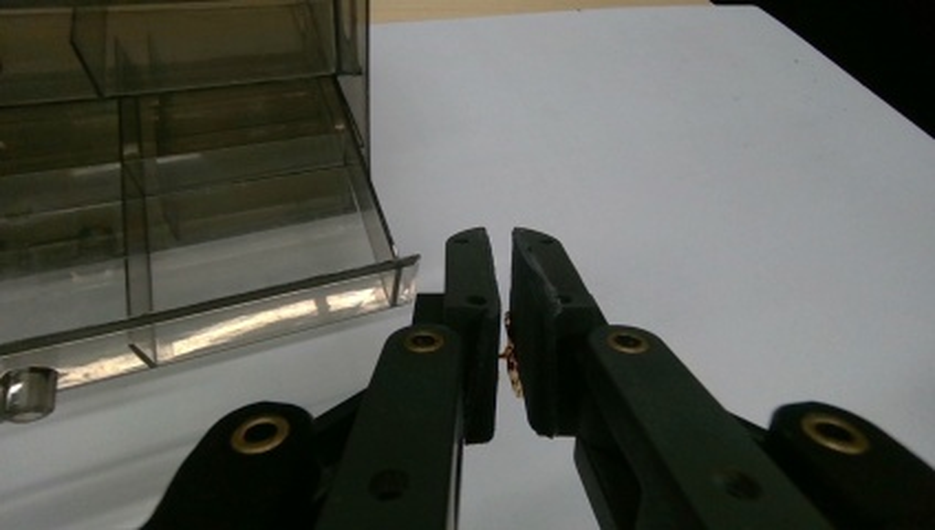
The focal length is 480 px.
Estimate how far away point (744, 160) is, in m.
0.293
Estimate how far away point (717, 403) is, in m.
0.062
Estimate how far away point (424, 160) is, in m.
0.249
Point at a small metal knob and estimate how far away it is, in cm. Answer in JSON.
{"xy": [25, 391], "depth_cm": 11.4}
